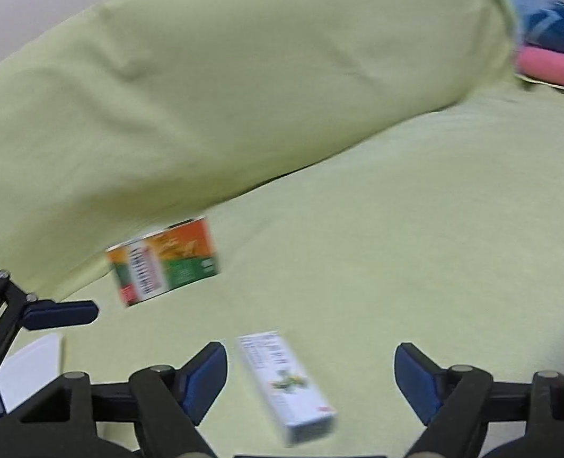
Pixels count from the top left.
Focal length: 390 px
Depth estimate for the orange-and-green box located at (x=162, y=259), please. (in meters) Answer: 0.507 m
Depth estimate for pixel (x=136, y=194), please. (in meters) Answer: 0.648 m
Depth estimate for pixel (x=38, y=57), please. (in meters) Answer: 0.552 m
Depth estimate for pixel (x=471, y=110), please. (in meters) Answer: 0.771 m
Depth estimate for pixel (x=97, y=196), please. (in meters) Answer: 0.613 m
Depth estimate for pixel (x=130, y=17), please. (in meters) Answer: 0.579 m
I'd like the distance from the camera to pixel (x=280, y=79). (in meters) Answer: 0.686 m
